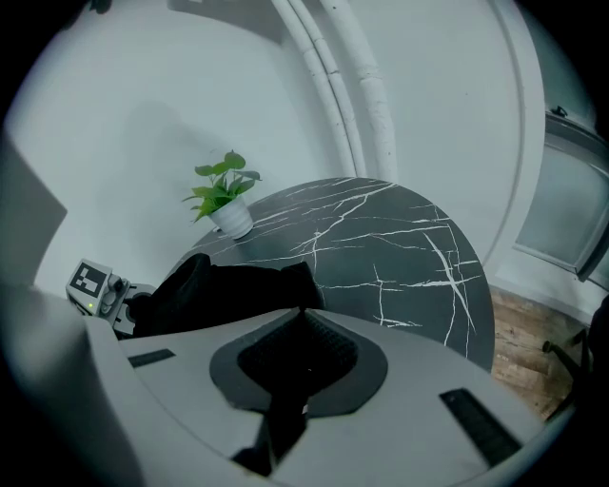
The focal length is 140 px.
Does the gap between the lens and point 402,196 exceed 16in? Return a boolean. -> false
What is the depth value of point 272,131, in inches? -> 24.7
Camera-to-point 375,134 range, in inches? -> 16.5
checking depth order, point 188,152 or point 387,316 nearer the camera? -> point 387,316
